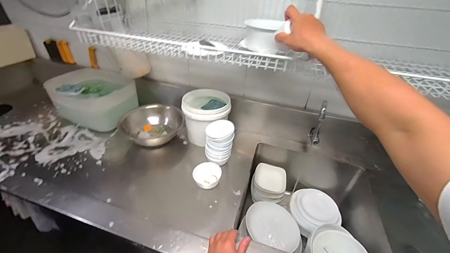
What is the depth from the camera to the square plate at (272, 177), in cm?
100.2
